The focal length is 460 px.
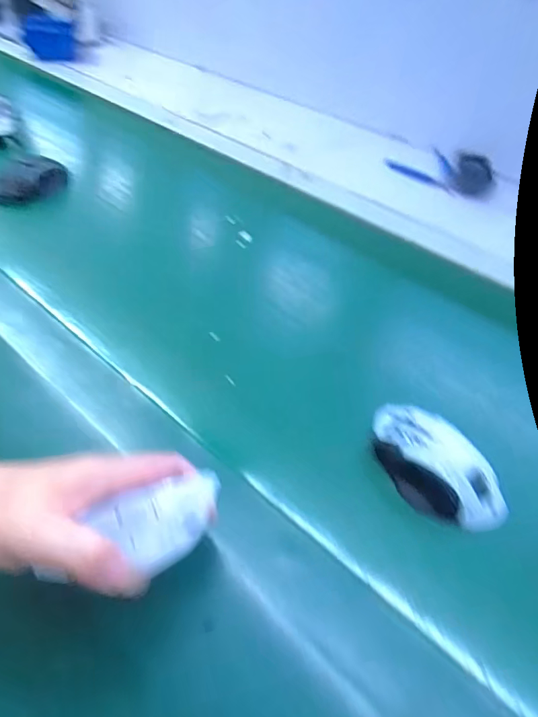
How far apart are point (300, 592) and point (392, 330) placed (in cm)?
55.9

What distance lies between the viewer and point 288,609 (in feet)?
1.010

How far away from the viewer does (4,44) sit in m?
1.059

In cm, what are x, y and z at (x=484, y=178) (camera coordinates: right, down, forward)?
(34.4, -28.7, 72.8)

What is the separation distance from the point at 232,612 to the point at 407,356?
586mm

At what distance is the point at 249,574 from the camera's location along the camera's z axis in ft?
1.038

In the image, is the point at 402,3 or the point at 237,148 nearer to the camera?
the point at 237,148

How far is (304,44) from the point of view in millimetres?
1313

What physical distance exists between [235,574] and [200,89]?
39.64 inches

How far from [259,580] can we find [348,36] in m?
1.485

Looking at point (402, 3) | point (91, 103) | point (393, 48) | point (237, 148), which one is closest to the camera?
point (237, 148)

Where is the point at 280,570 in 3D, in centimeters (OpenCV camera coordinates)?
(0.8, 14.9, 32.1)

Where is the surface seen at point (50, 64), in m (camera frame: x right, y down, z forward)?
(-0.453, -0.609, 0.948)

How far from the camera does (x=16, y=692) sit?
281mm

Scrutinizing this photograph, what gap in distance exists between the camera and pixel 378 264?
0.717m

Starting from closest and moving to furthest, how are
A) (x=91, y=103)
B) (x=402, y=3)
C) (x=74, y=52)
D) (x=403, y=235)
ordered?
1. (x=403, y=235)
2. (x=91, y=103)
3. (x=74, y=52)
4. (x=402, y=3)

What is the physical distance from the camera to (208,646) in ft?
0.958

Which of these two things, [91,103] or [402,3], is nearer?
[91,103]

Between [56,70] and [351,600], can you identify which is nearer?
[351,600]

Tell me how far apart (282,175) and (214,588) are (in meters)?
0.613

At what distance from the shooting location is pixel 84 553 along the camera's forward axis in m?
0.224

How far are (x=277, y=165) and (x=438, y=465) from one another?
1.867 feet

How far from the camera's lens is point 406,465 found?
374 millimetres
